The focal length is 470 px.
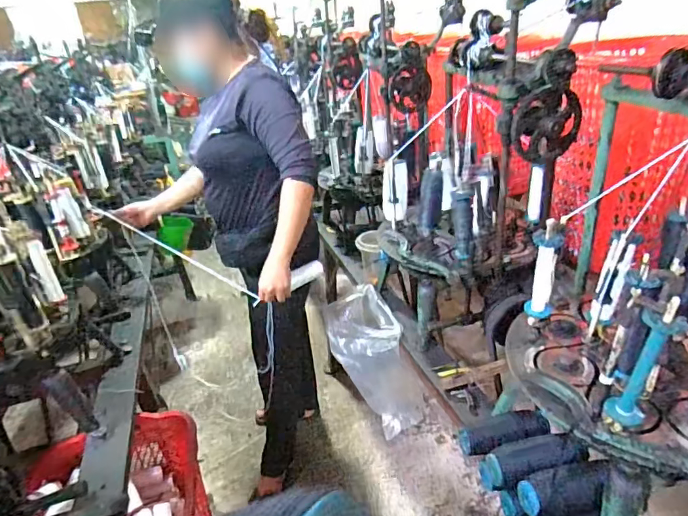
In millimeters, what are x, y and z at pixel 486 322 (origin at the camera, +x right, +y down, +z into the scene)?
(320, 145, 1052)

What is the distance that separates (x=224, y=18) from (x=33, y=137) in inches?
27.53

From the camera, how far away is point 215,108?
4.218 feet

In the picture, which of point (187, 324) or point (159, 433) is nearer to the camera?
point (159, 433)

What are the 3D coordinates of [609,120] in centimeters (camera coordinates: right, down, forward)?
(46.1, -23.8, 80.5)

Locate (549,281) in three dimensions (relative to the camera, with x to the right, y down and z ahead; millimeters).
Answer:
(360, 41, 815)

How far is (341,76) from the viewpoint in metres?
1.913

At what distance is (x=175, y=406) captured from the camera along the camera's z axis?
2.054 m

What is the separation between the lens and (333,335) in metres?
1.312

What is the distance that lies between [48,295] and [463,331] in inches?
68.95

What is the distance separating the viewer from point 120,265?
1.561 m

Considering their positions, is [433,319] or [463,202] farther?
[433,319]

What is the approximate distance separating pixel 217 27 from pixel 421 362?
3.453 feet

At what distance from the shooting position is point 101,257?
1.519m

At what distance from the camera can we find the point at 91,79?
2378 mm

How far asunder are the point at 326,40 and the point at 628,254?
5.229 feet

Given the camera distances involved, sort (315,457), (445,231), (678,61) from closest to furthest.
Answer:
(678,61) < (445,231) < (315,457)

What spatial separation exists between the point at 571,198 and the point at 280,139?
77.9 cm

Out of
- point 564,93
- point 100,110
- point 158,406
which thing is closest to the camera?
point 564,93

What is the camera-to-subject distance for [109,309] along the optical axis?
53.80 inches

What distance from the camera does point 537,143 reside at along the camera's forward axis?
89.7cm

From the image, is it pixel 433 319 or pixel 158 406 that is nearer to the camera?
pixel 433 319

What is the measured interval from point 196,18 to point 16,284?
814mm
